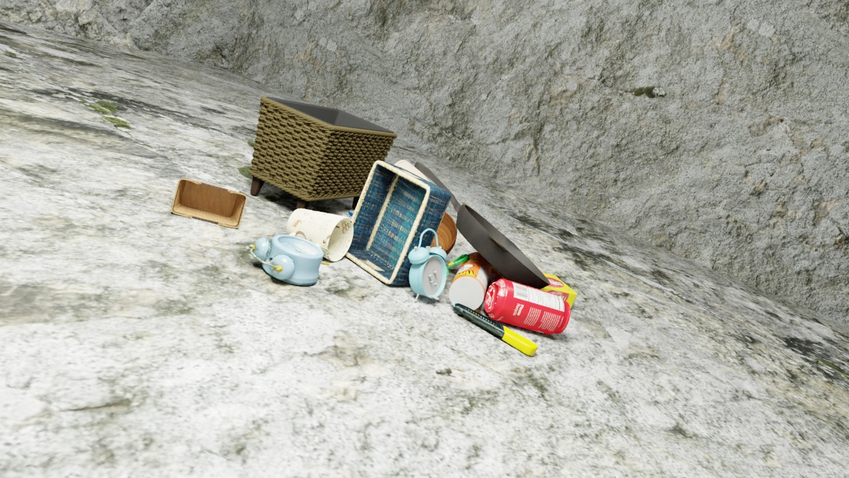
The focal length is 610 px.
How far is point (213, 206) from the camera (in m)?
1.020
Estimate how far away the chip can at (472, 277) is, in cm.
116.0
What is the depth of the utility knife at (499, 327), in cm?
102.0
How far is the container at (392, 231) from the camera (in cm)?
109.2
